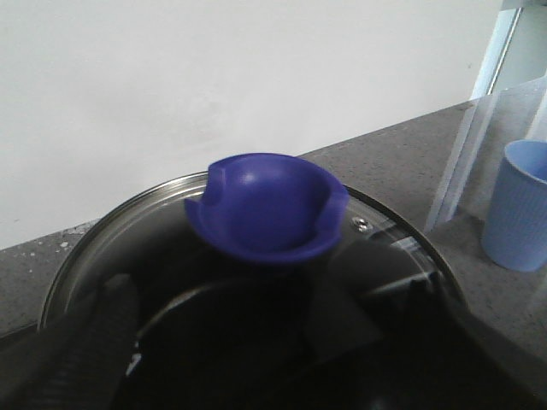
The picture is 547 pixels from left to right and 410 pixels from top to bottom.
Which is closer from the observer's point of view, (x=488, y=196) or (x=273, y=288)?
(x=273, y=288)

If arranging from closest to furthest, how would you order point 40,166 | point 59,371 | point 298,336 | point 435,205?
point 59,371, point 298,336, point 40,166, point 435,205

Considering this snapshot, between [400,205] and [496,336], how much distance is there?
412mm

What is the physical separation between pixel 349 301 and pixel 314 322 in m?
0.01

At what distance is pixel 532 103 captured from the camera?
27.28 inches

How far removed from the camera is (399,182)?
0.51 m

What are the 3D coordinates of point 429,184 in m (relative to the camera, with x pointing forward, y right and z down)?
(0.508, 0.188, -0.001)

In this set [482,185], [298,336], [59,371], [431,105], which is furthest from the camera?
[431,105]

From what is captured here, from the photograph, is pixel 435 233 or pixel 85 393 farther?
pixel 435 233

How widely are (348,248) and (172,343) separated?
87 mm

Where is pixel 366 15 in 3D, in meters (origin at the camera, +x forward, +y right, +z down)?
(0.495, 0.108, -0.200)

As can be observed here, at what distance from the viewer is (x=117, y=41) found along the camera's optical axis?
0.35m

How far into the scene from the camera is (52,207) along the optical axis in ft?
1.31

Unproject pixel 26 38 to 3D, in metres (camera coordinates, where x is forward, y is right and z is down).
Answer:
(0.315, -0.185, -0.111)

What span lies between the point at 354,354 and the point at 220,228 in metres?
0.07

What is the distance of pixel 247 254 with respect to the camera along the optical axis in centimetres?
13.4

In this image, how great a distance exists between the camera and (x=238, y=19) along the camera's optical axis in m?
0.41

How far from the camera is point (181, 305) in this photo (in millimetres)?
166

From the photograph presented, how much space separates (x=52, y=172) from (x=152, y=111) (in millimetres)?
104

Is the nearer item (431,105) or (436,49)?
(436,49)

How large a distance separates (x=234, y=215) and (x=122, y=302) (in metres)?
0.07

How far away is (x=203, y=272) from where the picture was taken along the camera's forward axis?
0.18 metres

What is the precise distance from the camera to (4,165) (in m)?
0.35
